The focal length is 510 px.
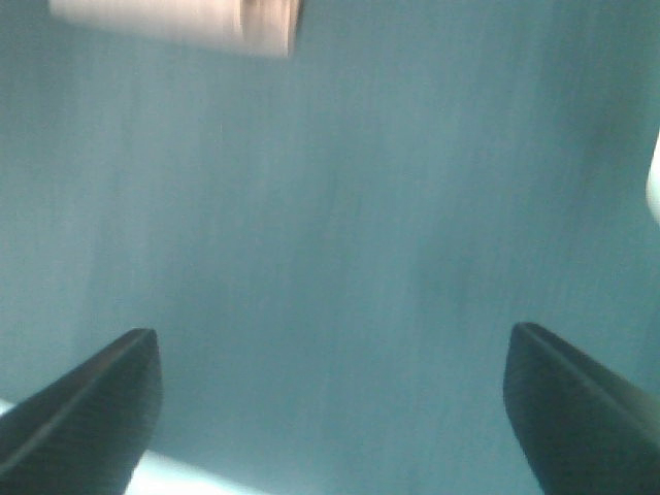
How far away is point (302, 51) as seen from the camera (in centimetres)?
36.1

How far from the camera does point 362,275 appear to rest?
0.367 meters

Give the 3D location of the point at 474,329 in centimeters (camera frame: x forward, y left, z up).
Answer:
(36.0, -10.1, -6.9)

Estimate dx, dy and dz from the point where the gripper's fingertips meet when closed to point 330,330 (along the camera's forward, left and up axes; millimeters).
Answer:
(252, 0, -42)

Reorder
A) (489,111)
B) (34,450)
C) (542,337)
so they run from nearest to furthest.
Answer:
1. (34,450)
2. (542,337)
3. (489,111)

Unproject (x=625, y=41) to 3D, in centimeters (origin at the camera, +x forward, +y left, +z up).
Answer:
(33.6, -19.1, 12.1)

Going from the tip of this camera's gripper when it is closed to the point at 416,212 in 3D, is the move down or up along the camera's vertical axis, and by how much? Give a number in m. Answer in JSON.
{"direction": "up", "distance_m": 0.043}

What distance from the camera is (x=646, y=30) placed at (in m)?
0.334

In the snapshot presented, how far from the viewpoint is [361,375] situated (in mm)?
372

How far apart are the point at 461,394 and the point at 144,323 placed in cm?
23.7

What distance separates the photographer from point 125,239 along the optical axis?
1.267ft

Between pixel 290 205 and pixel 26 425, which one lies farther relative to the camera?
pixel 290 205

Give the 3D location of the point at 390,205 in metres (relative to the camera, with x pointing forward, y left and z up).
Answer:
(0.361, -0.042, 0.017)

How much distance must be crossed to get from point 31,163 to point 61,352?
5.70 inches

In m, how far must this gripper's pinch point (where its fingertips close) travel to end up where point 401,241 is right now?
0.248

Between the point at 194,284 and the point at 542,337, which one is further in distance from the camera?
the point at 194,284

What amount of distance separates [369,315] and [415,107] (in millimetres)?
148

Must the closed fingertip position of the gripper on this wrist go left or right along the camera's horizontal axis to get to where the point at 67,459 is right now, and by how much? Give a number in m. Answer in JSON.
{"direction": "left", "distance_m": 0.041}

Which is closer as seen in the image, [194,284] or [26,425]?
[26,425]

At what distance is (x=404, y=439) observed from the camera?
37.1 cm

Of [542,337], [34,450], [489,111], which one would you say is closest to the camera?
[34,450]

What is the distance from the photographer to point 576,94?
0.342 metres

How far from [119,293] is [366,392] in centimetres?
19.8

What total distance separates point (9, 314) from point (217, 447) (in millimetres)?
190

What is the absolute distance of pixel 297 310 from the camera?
374mm

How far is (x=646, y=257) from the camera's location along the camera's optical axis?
0.344 m

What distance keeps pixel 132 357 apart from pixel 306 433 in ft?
0.996
